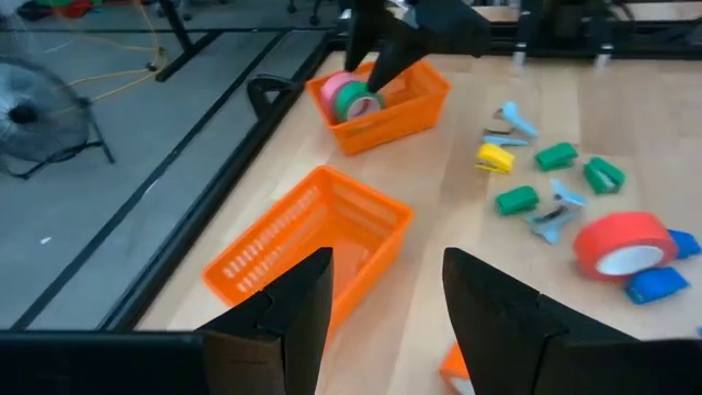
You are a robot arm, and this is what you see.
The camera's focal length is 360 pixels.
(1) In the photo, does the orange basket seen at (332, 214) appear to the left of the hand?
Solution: yes
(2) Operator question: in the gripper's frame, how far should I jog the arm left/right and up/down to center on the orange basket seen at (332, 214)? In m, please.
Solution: In the gripper's own frame, pointing the fingers straight at the orange basket seen at (332, 214) calls for a shift of 0.034 m to the left and 0.087 m down.
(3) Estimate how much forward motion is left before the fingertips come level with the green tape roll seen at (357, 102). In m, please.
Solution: The green tape roll seen at (357, 102) is 0.346 m ahead.
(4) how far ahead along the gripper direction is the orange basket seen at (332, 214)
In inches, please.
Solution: Roughly 10.0 in ahead of the tips.
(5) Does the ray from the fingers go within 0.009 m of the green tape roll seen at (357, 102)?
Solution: no
